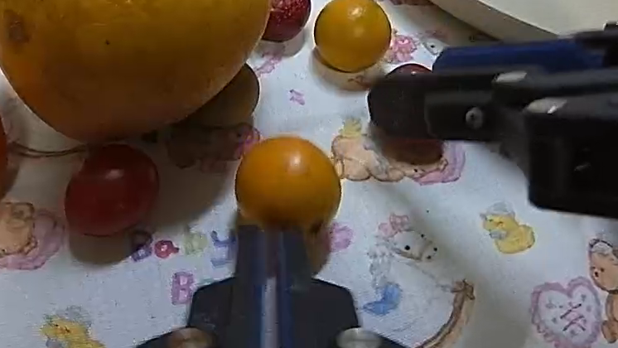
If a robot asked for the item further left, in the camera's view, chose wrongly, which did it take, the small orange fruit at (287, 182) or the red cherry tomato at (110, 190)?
the small orange fruit
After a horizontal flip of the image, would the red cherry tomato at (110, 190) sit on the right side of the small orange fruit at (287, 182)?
yes
